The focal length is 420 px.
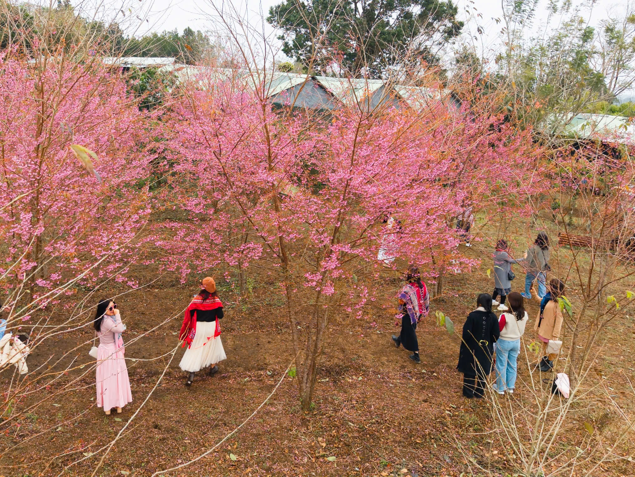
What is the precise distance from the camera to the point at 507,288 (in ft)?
26.6

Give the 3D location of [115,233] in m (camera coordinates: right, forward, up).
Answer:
(-2.89, 5.86, 0.07)

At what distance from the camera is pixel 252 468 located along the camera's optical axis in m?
4.21

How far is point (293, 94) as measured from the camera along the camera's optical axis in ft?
45.2

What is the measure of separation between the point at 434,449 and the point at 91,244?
520 cm

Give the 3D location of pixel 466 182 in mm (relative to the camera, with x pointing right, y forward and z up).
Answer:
(2911, 8478, 1089)

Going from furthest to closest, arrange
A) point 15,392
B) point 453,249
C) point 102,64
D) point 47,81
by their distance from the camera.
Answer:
1. point 453,249
2. point 102,64
3. point 47,81
4. point 15,392

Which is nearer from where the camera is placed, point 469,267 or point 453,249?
point 469,267

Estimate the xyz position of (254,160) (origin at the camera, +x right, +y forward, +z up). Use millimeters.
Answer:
(-939, 6238, 1155)

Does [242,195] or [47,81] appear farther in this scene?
[242,195]

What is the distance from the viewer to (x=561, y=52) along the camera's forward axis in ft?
43.0

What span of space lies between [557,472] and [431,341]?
4672mm

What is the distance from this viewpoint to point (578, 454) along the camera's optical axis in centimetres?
242

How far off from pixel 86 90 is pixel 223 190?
3.02m

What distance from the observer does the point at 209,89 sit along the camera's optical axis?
8.76 metres

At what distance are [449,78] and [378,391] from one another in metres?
7.16

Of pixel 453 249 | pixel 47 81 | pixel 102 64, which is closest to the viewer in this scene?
pixel 47 81

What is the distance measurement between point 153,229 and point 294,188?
125 inches

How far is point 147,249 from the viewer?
6966mm

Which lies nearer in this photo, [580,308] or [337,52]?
[337,52]

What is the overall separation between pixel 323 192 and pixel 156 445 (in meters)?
3.78

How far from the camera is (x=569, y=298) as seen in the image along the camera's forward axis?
30.2 feet

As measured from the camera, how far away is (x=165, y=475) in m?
4.20
